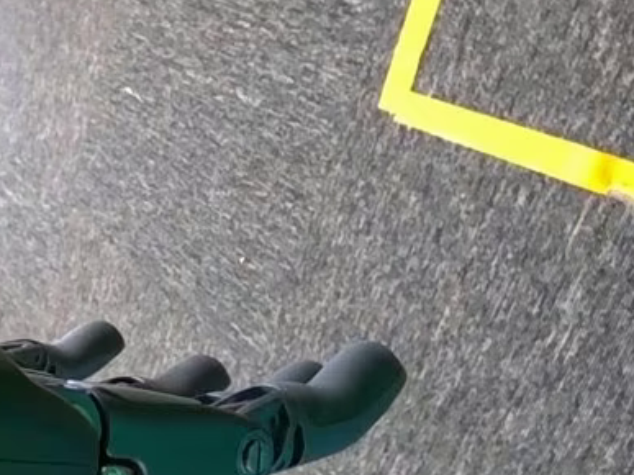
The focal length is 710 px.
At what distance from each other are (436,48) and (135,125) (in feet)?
1.188

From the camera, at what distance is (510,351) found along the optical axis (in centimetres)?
50.0

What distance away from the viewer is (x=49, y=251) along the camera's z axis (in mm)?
863

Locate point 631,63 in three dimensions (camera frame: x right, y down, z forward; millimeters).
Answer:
(183, -105, 454)

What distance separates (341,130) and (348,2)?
4.12 inches

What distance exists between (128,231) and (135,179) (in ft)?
0.193

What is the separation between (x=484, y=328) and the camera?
511mm

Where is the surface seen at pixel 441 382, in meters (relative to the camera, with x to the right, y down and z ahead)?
(0.084, 0.101, 0.530)

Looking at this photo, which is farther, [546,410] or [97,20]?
[97,20]

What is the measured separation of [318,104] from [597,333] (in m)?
0.269

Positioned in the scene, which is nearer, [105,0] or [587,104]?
[587,104]

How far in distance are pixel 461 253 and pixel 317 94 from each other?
182 mm

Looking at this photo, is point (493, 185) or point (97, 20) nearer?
point (493, 185)

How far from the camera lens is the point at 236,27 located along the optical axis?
0.659 metres

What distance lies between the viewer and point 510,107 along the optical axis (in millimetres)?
499

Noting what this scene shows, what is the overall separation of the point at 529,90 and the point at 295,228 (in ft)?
0.712

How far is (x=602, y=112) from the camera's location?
0.464 meters

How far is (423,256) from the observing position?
538 millimetres

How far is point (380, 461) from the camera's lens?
22.03 inches

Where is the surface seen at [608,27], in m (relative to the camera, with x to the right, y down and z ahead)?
(0.174, -0.129, 0.461)

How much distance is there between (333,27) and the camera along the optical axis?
588mm
